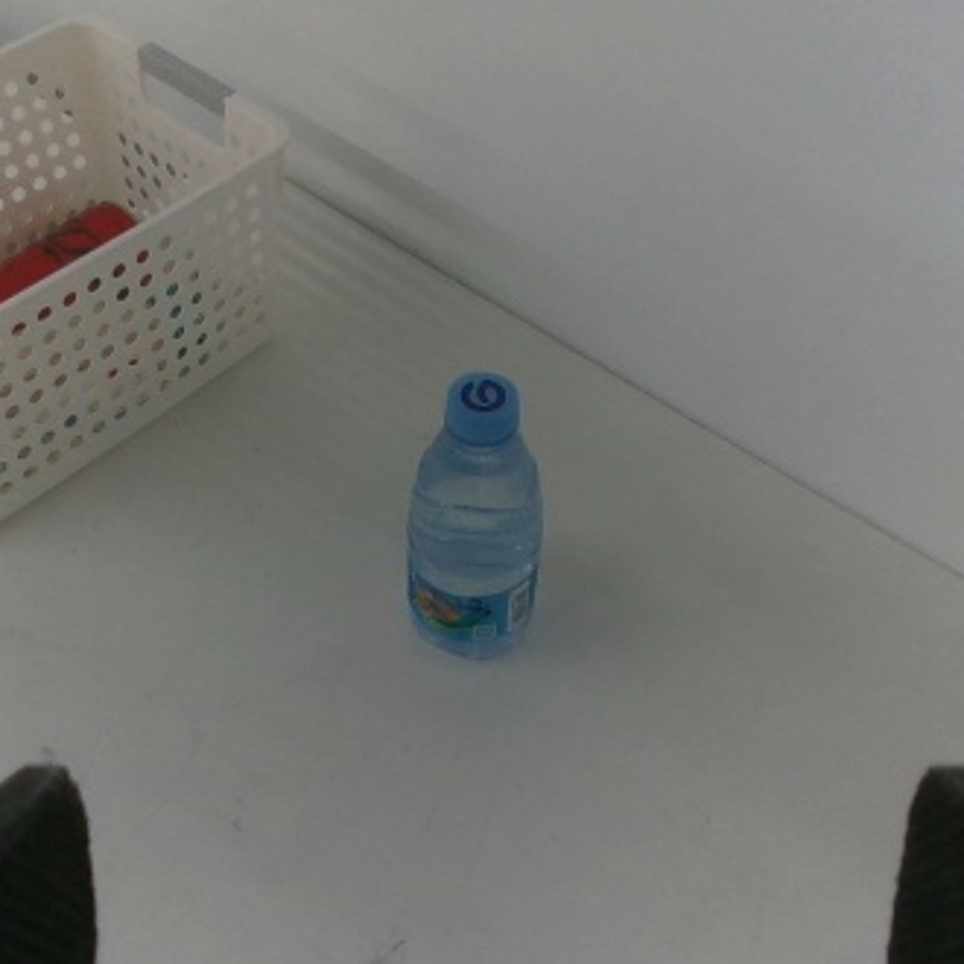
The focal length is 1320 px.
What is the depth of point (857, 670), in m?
0.667
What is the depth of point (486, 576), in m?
0.608
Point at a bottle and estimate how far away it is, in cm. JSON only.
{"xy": [477, 474], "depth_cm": 57.0}
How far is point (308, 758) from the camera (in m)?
0.629
